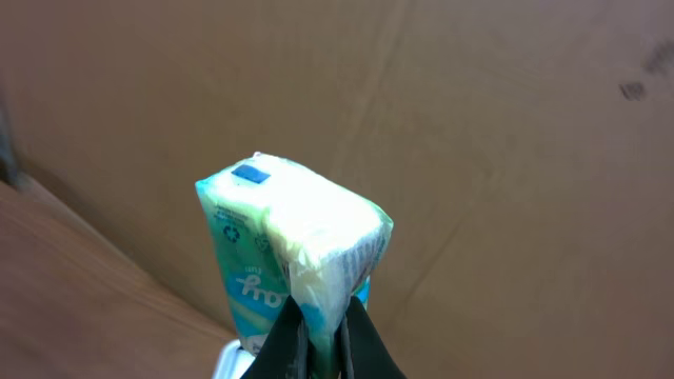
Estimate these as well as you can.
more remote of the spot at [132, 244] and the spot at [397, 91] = spot at [132, 244]
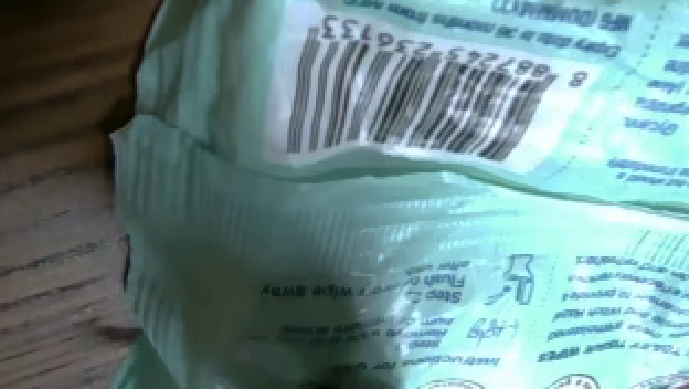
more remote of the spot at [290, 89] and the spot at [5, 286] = spot at [5, 286]
